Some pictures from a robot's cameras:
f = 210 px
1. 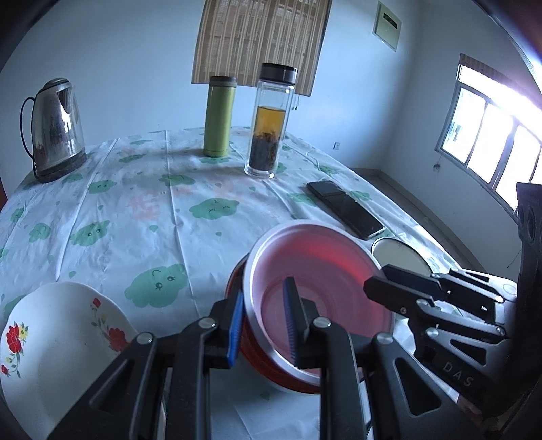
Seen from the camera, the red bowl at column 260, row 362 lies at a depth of 0.3 ft.
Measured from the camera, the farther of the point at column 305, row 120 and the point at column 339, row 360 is the point at column 305, row 120.
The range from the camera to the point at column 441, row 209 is 7.0 ft.
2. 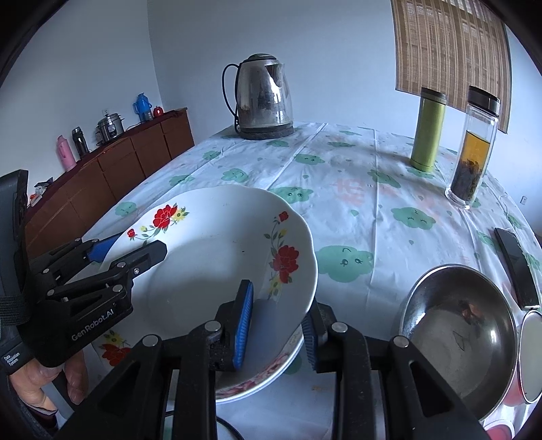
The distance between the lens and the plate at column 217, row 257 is 0.5 ft.
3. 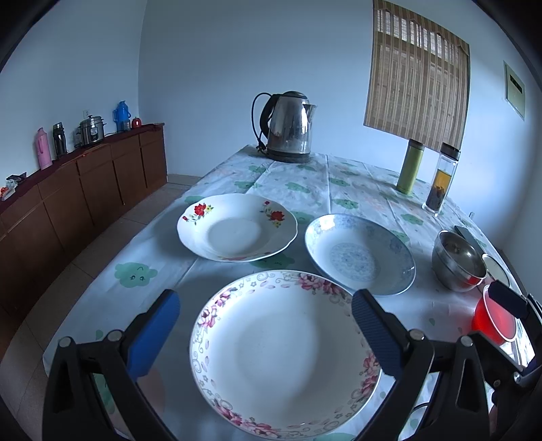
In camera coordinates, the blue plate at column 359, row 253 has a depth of 1.0 ft.
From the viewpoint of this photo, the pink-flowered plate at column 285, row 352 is 0.6 ft away.
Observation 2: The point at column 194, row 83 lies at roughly 5.6 ft from the camera.
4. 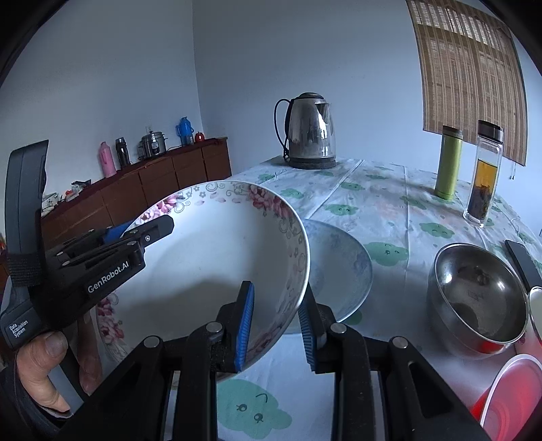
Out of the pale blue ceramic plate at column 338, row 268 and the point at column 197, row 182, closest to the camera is the pale blue ceramic plate at column 338, row 268.
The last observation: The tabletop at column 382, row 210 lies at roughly 1.2 ft from the camera.
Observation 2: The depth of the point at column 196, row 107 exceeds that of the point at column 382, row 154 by 4.9 ft.
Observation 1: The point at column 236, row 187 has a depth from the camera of 1.1 ft.
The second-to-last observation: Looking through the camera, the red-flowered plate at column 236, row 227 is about 1.1 ft away.
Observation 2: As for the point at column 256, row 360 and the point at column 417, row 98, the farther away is the point at column 417, row 98.
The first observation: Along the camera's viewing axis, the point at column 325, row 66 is 5.1 ft out.
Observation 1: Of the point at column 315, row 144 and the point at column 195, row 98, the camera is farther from the point at column 315, row 144.
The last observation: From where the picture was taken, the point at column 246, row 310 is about 0.3 ft away.
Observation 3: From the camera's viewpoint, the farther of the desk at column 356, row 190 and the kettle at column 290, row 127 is the kettle.
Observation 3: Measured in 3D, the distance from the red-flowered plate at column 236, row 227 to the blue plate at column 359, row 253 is 0.7 ft.
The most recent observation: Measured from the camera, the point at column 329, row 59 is 4.3 ft away.
